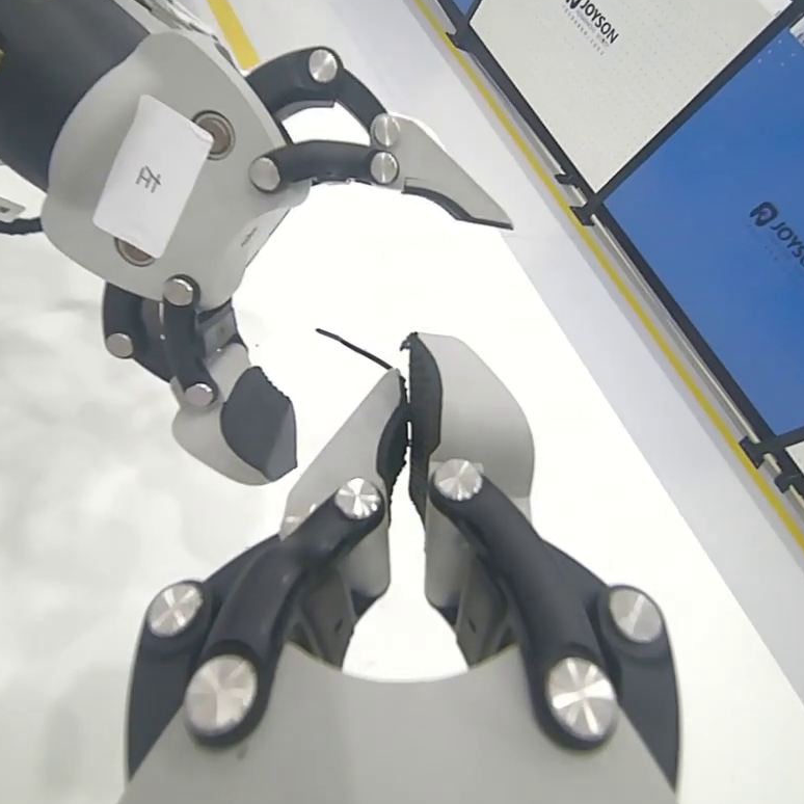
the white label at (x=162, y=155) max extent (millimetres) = 39
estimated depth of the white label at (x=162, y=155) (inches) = 5
